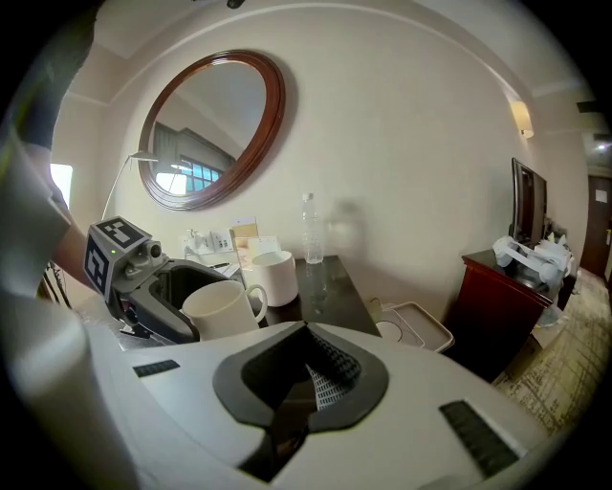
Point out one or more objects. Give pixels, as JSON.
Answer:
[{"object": "oval wood-framed mirror", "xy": [214, 130]}]

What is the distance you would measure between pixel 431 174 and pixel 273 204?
24.92 inches

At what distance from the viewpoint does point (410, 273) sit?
54.0 centimetres

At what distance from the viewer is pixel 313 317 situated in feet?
0.768

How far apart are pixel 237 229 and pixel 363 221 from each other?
46.3cm

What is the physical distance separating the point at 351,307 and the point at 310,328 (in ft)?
0.571

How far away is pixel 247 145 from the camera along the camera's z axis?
417mm

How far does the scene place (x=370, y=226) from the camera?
1.623 ft

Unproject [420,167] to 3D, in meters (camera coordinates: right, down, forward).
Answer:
(0.431, -0.309, 0.430)

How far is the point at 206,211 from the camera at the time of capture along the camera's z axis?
0.488 meters

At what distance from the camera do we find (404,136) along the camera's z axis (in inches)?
15.85

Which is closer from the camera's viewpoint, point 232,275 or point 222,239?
point 232,275

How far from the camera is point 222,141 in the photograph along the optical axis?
413mm

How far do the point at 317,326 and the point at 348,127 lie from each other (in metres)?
0.581

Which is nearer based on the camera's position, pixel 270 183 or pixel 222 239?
pixel 270 183

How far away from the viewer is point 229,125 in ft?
1.309

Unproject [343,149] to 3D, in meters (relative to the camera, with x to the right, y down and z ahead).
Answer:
(0.120, -0.332, 0.429)
